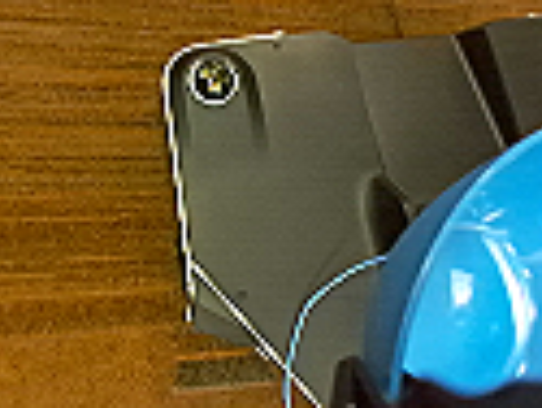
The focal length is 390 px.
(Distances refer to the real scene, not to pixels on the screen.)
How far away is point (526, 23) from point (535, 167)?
512 millimetres

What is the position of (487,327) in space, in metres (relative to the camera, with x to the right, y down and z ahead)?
(0.097, 0.056, 0.171)

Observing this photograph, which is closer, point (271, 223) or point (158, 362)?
point (271, 223)

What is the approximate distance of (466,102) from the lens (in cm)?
51.3

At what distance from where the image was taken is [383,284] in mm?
144

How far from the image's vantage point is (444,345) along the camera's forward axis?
167mm

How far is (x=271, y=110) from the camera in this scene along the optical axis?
447 millimetres

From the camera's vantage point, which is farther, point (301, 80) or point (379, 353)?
point (301, 80)

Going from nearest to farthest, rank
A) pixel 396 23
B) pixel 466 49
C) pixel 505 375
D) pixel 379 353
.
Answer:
pixel 379 353
pixel 505 375
pixel 466 49
pixel 396 23

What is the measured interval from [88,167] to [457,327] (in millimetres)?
539

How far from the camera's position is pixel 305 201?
16.65 inches

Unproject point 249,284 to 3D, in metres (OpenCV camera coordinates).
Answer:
(-0.021, 0.081, 0.401)

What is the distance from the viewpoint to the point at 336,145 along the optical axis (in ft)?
1.448

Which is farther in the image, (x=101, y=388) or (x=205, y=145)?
(x=101, y=388)

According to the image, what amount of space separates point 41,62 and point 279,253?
0.553m

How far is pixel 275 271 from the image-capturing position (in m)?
0.405

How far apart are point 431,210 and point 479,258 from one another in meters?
0.054

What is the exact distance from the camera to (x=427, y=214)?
137 mm

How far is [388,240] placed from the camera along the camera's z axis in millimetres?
416

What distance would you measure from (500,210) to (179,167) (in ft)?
1.109

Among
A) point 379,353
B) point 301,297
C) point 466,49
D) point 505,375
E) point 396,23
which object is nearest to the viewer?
point 379,353

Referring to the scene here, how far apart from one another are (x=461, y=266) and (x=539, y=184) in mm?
46

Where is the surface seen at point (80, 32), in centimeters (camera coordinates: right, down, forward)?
(-29.7, -26.8, 63.4)
